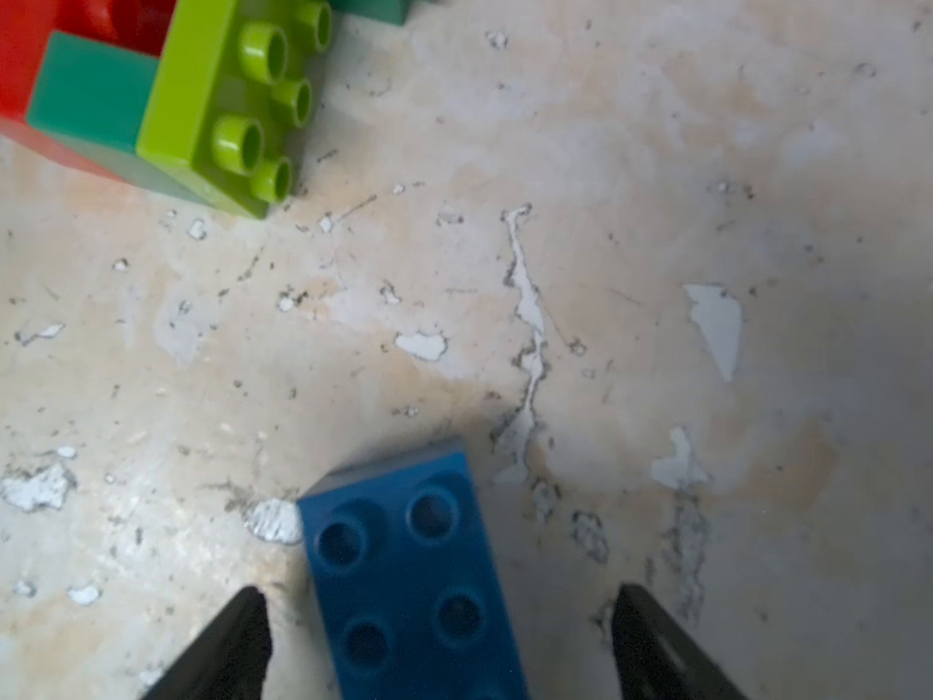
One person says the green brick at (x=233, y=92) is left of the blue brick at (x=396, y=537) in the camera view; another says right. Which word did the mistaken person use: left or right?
right

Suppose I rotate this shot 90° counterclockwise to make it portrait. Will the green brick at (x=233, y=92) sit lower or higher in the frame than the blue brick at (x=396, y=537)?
lower

